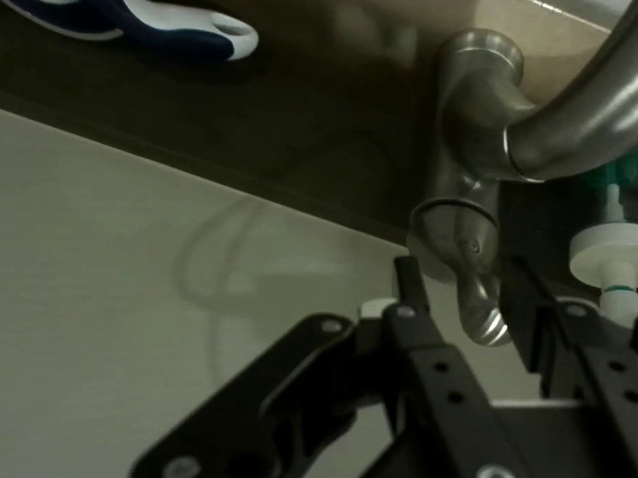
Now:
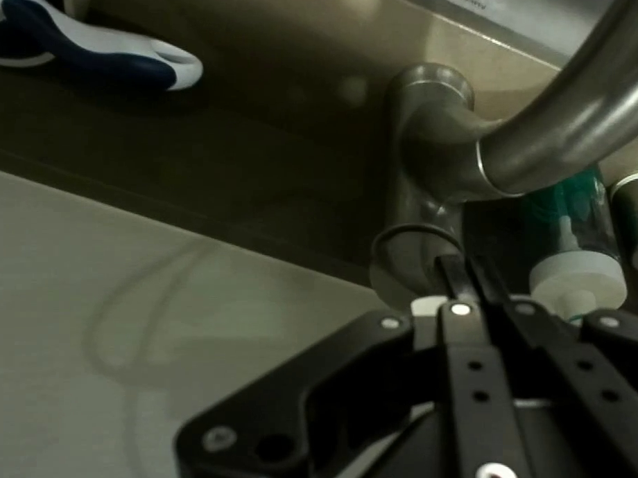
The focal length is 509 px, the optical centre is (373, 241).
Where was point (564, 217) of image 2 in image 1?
[612, 186]
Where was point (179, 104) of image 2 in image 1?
[238, 71]
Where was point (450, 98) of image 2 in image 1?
[497, 66]
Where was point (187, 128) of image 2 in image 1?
[245, 94]
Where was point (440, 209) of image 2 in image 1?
[476, 184]
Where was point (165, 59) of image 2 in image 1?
[223, 33]
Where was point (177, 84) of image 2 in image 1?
[235, 55]
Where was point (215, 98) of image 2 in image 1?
[271, 64]
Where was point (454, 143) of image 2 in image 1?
[487, 125]
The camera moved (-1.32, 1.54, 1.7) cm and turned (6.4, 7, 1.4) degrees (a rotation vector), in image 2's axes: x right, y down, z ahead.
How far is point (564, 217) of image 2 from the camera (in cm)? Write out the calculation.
In image 1: (612, 186)
Lens distortion: small
Corrected for the turn = (612, 186) rotated by (-6.4, -7, -1.4) degrees = (538, 240)
Parallax in x = 538 - 564 = -26 px
Pixels from centre = 538 - 373 = 165 px
Depth = (focal length × move right - pixels from centre × move ahead) / parallax = (509 × (-1.32) - 165 × 1.7) / (-26) = (-671.88 - 280.5) / (-26) = -952.38 / (-26) = 36.6 cm
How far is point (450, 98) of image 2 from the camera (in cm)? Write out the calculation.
In image 1: (497, 66)
Lens distortion: small
Corrected for the turn = (497, 66) rotated by (-6.4, -7, -1.4) degrees = (427, 128)
Parallax in y = 128 - 98 = 30 px
Pixels from centre = 128 - 241 = -113 px
Depth = (focal length × move down - pixels from centre × move ahead) / parallax = (509 × 1.54 - (-113) × 1.7) / 30 = (783.86 - (-192.1)) / 30 = 975.96 / 30 = 32.5 cm
